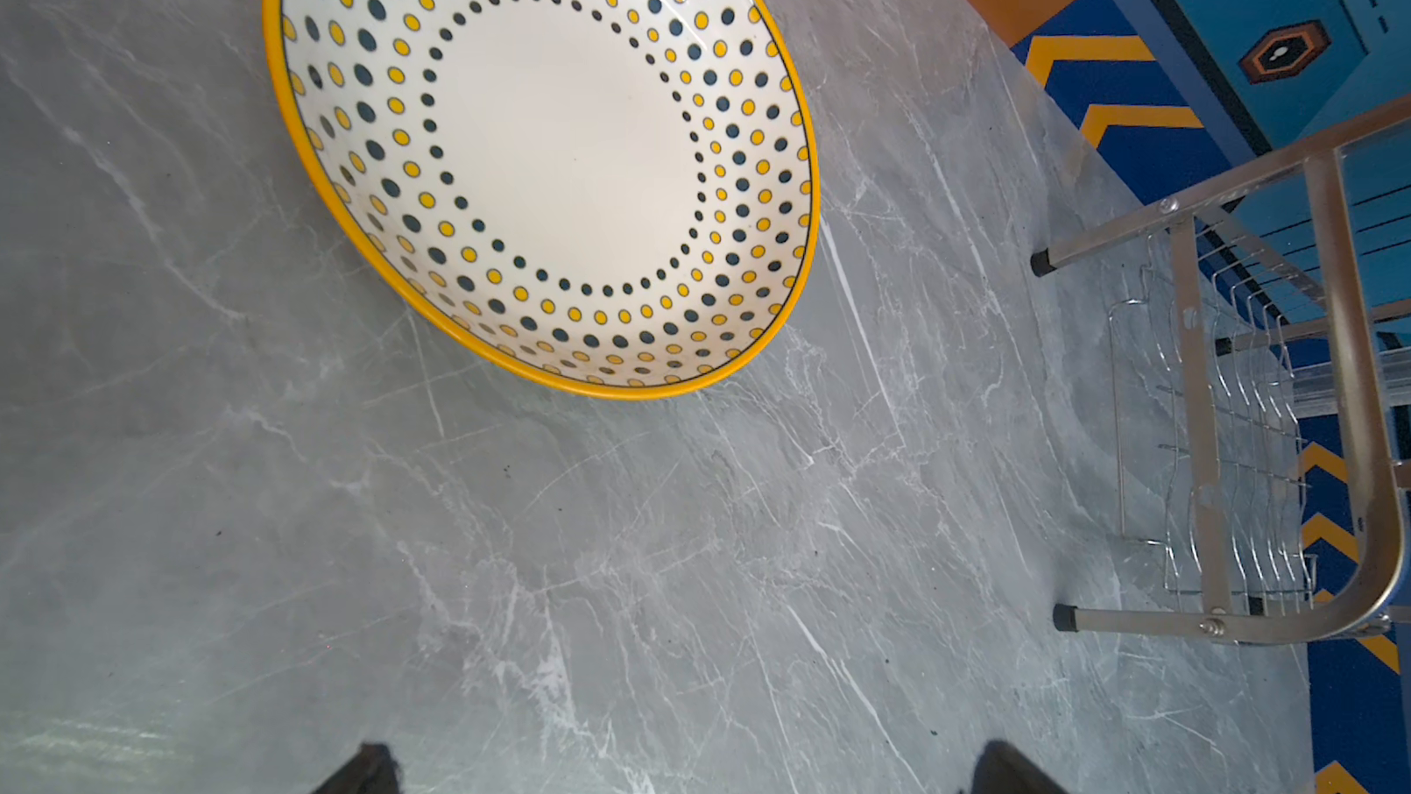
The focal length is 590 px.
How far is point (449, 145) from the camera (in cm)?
20.7
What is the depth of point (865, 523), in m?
0.303
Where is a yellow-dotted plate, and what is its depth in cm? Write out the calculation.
Pixel: (544, 154)
Edges: (303, 162), (811, 162)
Size in the image = 811 - 303 = 508 px
True size ≈ 19.4 cm
Depth = focal length * true size / size in the image = 590 * 19.4 / 508 = 22.5 cm
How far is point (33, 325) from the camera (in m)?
0.157
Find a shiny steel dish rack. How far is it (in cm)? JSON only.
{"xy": [1349, 364], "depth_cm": 27.2}
